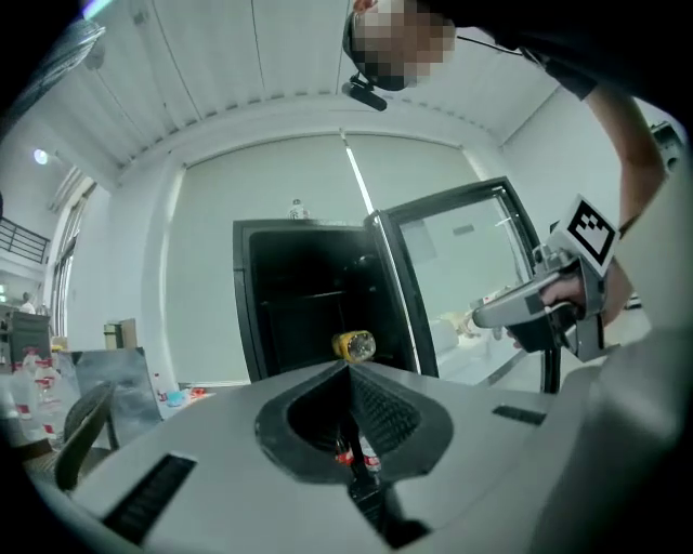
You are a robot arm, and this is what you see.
Q: I want the depth gap: how far behind the spot at <247, 222> is the spot at <357, 265>? Give it in inches.
A: 7.3 in
